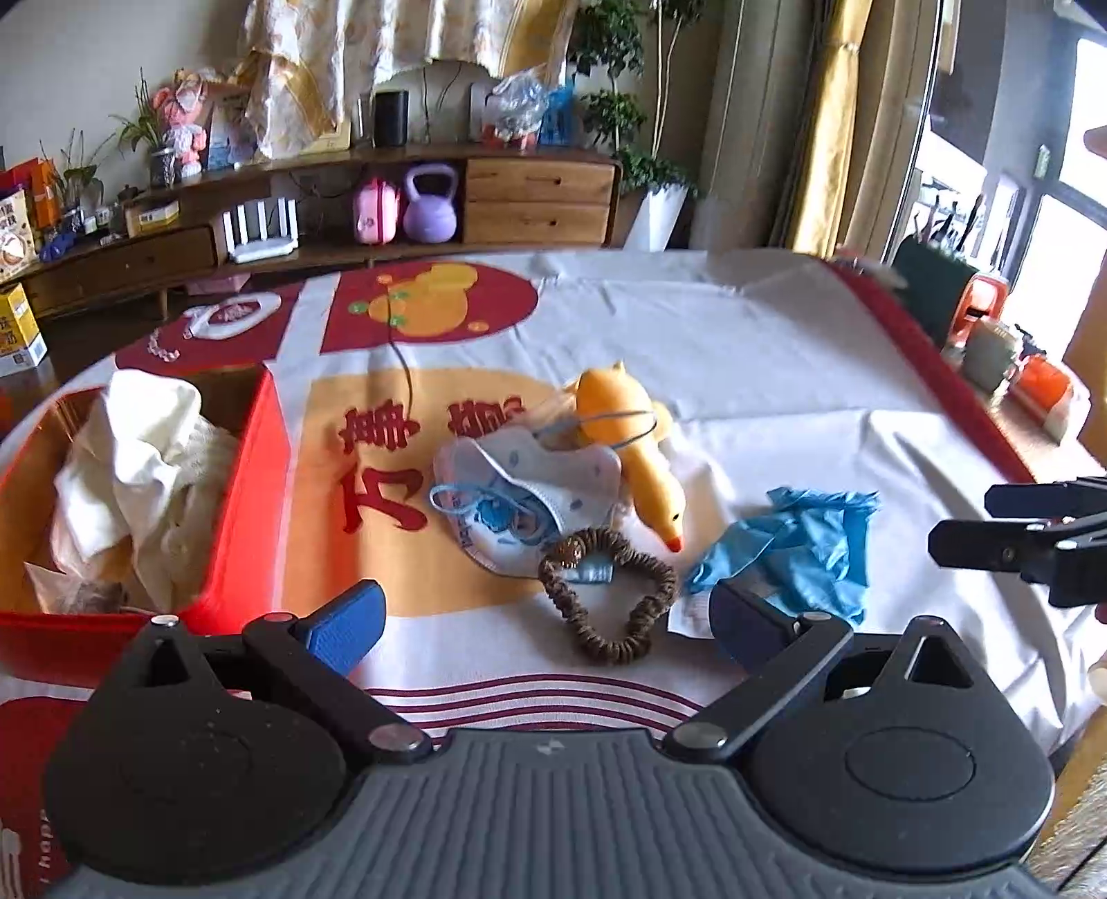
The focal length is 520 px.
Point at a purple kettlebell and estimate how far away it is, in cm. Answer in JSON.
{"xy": [431, 205], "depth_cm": 148.5}
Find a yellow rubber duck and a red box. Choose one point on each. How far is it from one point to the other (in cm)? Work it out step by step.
Yellow rubber duck: at (634, 450), depth ≈ 27.5 cm
Red box: at (243, 498), depth ≈ 20.6 cm
Offset in the image plane ≈ 18.6 cm
Depth offset = 27.5 − 20.6 = 6.9 cm
Distance = √(offset in the image plane² + depth offset²) = √(18.6² + 6.9²) = 19.8 cm
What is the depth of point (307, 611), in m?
0.224
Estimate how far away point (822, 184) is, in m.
1.411
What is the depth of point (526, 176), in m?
1.485
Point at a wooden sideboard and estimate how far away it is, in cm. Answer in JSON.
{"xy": [540, 201], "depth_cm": 155.4}
